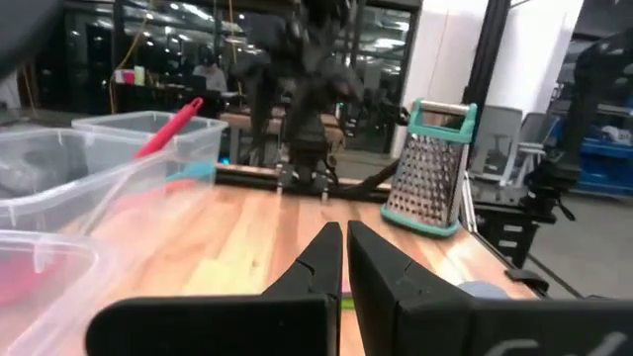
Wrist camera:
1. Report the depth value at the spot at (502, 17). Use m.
Approx. 0.689 m
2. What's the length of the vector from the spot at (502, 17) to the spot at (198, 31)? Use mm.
Approx. 4520 mm
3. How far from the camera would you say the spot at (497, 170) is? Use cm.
Approx. 300.3 cm
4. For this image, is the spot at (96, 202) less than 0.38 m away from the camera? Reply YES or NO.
YES
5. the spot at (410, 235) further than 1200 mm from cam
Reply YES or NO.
NO
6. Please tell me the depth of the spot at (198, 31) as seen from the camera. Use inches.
Approx. 171.1 in
